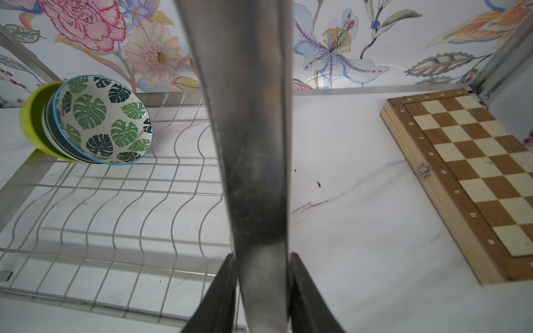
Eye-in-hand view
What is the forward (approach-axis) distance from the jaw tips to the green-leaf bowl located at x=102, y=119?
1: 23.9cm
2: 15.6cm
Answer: 1
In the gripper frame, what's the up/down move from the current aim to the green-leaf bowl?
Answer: 0.3cm up
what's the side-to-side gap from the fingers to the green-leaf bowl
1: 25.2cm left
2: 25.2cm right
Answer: 1
